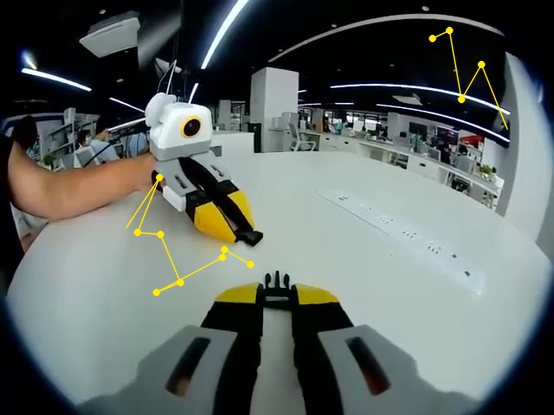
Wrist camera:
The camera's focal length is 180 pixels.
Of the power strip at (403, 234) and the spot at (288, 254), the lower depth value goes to the spot at (288, 254).
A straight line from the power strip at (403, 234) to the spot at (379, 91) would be 548 centimeters long.
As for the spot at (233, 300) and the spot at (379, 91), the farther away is the spot at (379, 91).
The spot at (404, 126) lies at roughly 366 centimeters from the camera.
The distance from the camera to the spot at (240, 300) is 8 centimeters.
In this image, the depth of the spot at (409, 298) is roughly 10 centimeters.
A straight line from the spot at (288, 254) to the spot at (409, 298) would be 12 centimeters long.
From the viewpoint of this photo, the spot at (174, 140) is 18 centimeters away.
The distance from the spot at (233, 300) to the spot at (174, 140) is 19 centimeters.
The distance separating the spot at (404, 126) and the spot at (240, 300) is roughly 544 centimeters.
